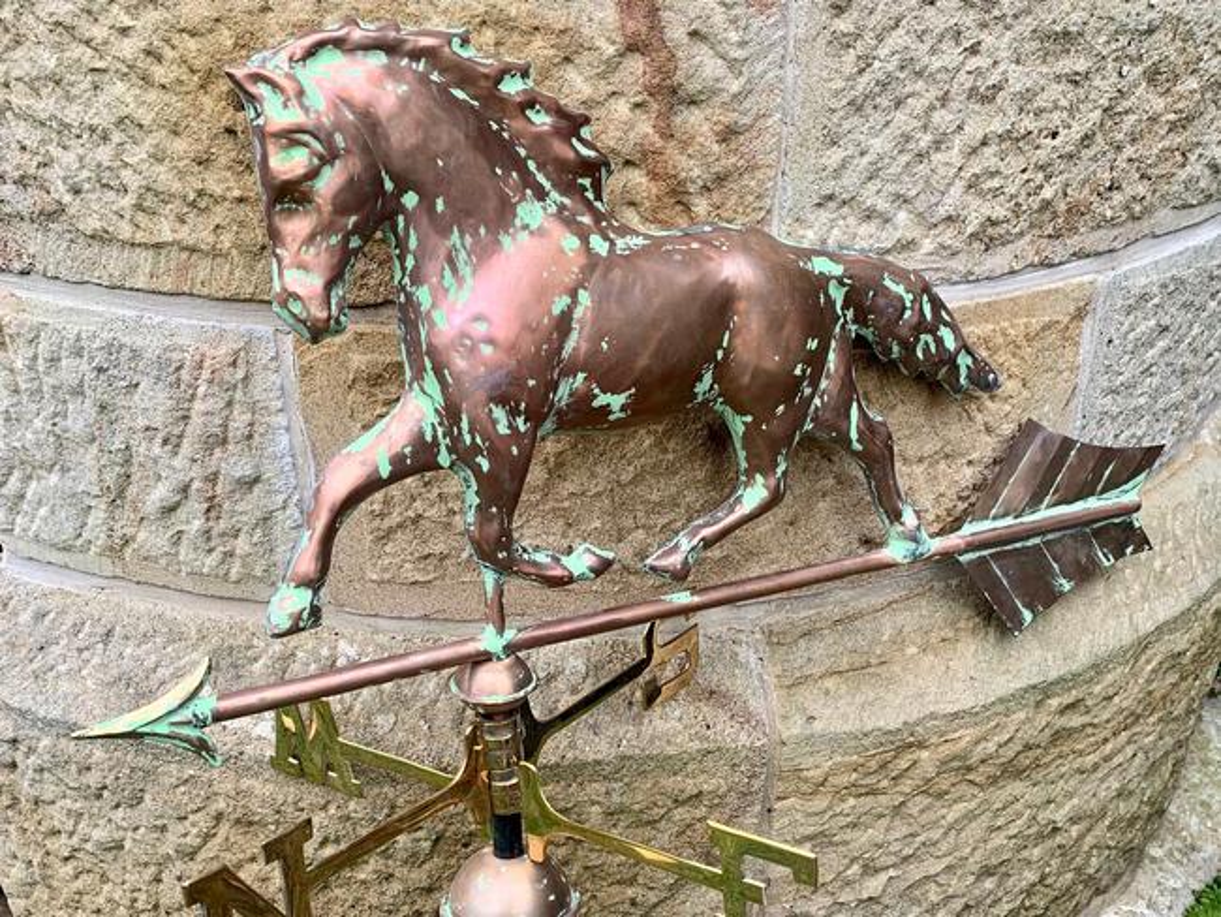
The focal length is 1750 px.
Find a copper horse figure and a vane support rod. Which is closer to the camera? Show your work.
Copper horse figure: pixel (549, 303), depth ≈ 128.2 cm
Vane support rod: pixel (649, 611), depth ≈ 142.5 cm
Comparison: 128.2 < 142.5
Closer to the camera: copper horse figure
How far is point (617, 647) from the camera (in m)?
1.630
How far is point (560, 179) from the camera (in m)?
1.293
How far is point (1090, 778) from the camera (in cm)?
187.4
